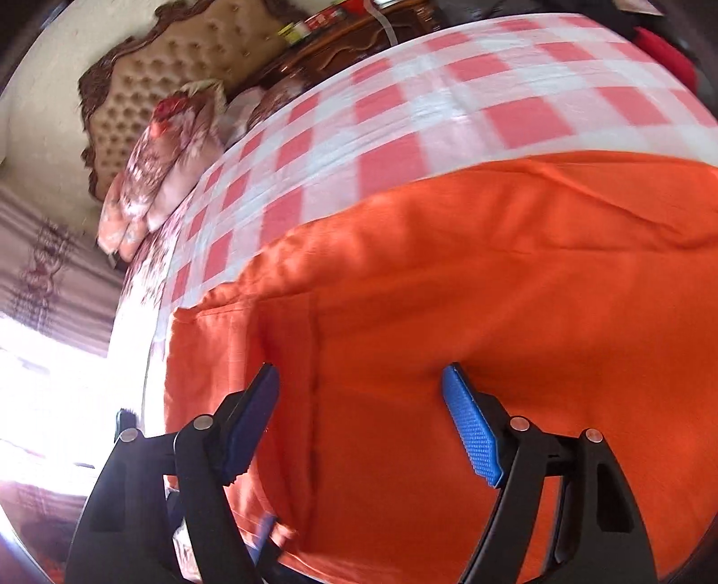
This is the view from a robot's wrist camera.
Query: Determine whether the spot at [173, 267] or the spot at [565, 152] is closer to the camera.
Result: The spot at [565, 152].
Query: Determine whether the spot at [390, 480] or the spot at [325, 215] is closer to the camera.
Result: The spot at [390, 480].
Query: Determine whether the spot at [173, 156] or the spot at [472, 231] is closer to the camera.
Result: The spot at [472, 231].
